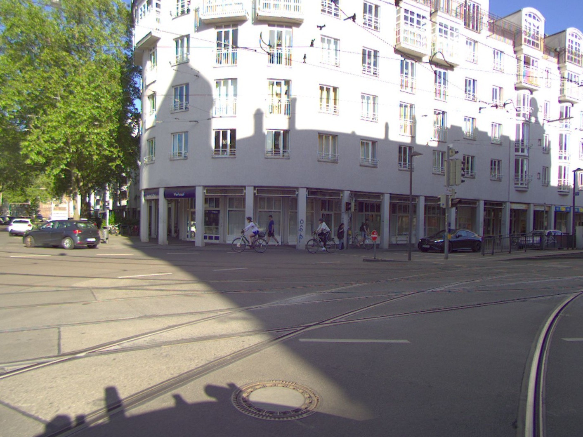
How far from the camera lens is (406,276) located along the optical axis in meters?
9.78

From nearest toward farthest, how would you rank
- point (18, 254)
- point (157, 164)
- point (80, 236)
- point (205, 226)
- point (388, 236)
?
point (18, 254) → point (80, 236) → point (157, 164) → point (205, 226) → point (388, 236)

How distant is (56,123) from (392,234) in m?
26.4

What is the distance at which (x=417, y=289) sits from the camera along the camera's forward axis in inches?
309

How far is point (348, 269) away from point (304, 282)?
3.16 meters

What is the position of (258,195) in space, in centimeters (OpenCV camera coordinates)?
(-221, -143, 2629)

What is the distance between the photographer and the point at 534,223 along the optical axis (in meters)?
41.6

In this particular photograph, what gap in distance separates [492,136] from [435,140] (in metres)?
7.18

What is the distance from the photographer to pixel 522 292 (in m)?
8.15

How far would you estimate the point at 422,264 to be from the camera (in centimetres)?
1332

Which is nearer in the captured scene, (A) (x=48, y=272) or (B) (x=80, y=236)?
(A) (x=48, y=272)

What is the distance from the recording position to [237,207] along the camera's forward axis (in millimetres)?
26081

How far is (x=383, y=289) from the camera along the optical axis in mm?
7692

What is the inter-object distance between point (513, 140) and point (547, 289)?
29763 millimetres

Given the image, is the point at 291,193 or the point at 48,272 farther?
the point at 291,193

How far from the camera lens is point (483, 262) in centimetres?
1498

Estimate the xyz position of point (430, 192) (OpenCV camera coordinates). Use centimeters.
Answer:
(967, -176, 2899)

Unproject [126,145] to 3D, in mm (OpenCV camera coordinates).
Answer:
(-14557, -6170, 35037)

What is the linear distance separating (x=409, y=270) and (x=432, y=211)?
940 inches

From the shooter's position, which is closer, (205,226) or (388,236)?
(205,226)

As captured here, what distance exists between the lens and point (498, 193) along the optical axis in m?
33.3

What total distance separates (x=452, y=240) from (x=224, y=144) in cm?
1569

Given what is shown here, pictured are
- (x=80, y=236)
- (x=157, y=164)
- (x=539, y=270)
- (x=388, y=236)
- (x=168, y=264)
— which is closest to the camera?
(x=168, y=264)
